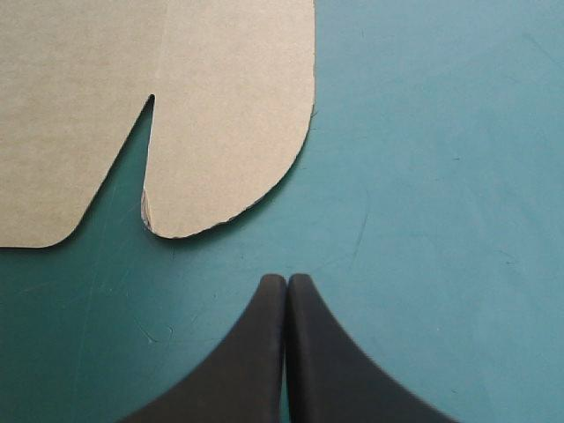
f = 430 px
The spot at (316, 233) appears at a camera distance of 23.3 cm.
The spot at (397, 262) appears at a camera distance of 22.8 cm.
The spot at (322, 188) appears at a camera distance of 24.4 cm.
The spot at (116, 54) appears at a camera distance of 27.0 cm.
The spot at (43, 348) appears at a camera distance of 20.9 cm.
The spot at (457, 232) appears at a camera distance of 23.6 cm.
